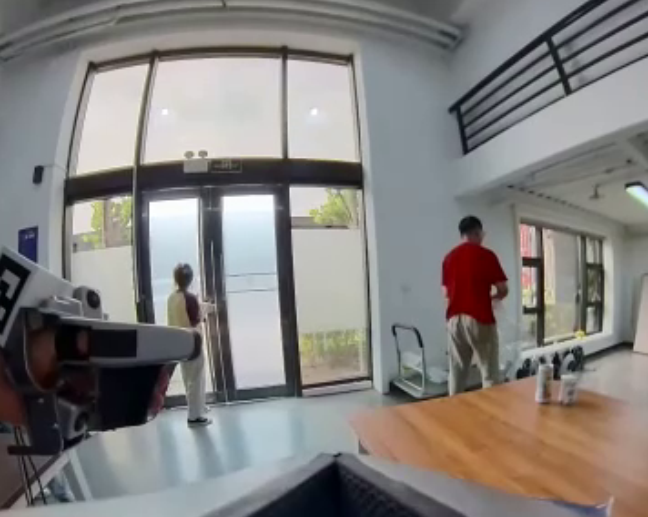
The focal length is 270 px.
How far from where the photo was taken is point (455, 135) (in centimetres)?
358.3

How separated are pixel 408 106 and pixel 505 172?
1572 mm

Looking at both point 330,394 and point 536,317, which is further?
point 536,317

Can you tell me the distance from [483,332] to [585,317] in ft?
15.888

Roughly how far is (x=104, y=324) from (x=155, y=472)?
2.279m

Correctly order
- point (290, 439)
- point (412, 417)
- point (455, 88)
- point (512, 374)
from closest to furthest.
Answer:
point (412, 417), point (290, 439), point (512, 374), point (455, 88)

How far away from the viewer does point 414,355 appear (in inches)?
106.93

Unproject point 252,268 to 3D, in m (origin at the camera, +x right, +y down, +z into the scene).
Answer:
(-0.813, 0.098, 3.105)

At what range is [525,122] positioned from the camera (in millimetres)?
2309

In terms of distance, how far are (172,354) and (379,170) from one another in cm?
335.6

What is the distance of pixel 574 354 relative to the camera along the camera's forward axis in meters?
3.335

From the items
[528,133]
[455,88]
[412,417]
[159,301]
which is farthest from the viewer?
[455,88]

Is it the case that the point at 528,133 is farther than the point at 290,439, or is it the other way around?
the point at 528,133

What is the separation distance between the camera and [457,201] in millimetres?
3443

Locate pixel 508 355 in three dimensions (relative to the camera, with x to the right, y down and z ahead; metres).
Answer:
(2.710, 1.311, 3.353)

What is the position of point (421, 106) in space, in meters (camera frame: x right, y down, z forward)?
(1.263, -2.091, 3.520)

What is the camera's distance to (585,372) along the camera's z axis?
3.150 meters

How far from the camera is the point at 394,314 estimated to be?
3.050m

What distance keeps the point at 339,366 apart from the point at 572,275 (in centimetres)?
506.1

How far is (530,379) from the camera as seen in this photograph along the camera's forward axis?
103.9cm

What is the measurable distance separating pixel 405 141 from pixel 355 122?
0.697 meters

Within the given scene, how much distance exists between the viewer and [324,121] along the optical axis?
353.7 centimetres

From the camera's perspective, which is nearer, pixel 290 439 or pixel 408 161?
pixel 290 439
